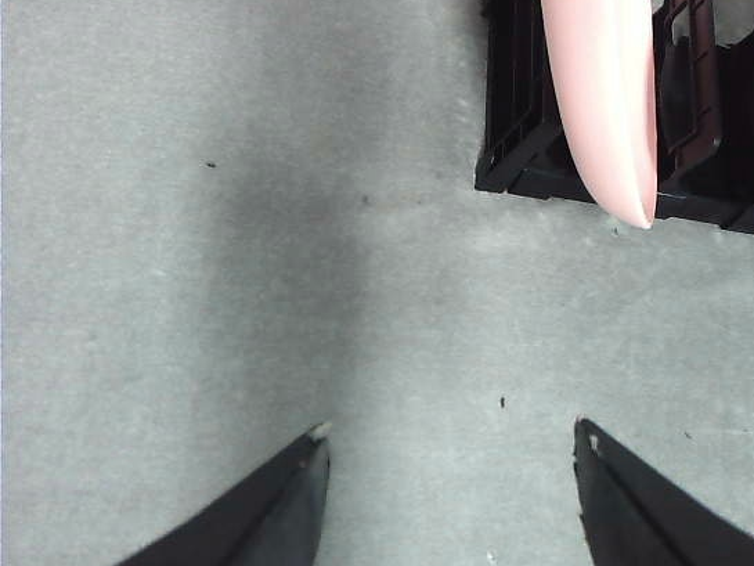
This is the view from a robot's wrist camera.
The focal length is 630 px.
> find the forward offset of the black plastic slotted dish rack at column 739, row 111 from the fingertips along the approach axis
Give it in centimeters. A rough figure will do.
29 centimeters
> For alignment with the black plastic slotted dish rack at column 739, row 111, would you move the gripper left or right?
right
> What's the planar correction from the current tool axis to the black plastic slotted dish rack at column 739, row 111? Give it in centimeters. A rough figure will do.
right by 17 centimeters, then up by 4 centimeters
